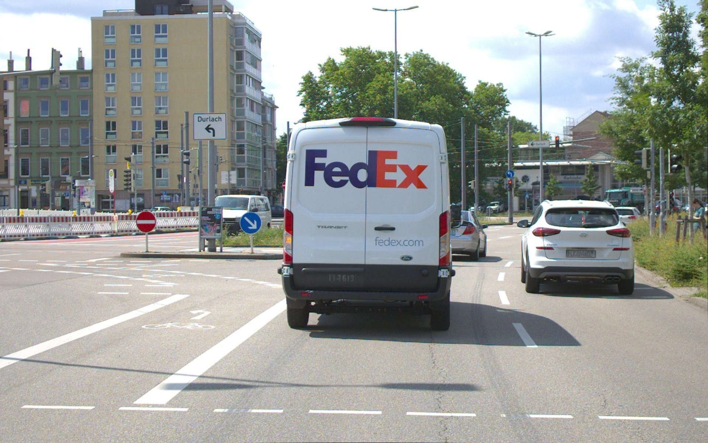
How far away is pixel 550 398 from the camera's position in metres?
10.2

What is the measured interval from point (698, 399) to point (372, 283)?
4.70m

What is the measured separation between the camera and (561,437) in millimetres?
8485

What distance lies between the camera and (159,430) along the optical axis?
8550mm

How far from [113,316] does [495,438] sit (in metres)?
9.17

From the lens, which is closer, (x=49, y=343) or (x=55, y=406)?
(x=55, y=406)

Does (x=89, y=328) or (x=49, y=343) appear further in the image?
(x=89, y=328)

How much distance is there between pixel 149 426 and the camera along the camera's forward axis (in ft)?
28.5

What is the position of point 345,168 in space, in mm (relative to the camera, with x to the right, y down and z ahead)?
(-72, -542, 14264)

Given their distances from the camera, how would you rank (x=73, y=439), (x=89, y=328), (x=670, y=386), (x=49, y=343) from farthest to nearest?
1. (x=89, y=328)
2. (x=49, y=343)
3. (x=670, y=386)
4. (x=73, y=439)

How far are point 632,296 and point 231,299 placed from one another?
6.96m

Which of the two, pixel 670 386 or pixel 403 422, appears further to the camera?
pixel 670 386

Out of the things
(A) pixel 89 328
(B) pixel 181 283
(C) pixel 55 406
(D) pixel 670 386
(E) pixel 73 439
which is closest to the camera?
(E) pixel 73 439

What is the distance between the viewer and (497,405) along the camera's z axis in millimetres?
9876

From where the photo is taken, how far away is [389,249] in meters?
14.2

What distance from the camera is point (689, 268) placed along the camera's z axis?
79.2 feet

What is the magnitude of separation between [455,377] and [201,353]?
293 cm

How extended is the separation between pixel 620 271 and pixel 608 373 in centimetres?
950

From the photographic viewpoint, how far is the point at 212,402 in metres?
9.76

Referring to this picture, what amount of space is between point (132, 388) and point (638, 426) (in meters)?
4.12

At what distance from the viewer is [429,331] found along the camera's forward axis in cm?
1549

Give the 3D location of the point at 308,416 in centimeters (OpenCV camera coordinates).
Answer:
(-32, 143, 914)

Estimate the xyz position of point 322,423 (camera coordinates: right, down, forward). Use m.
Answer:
(-0.21, 1.44, 8.88)
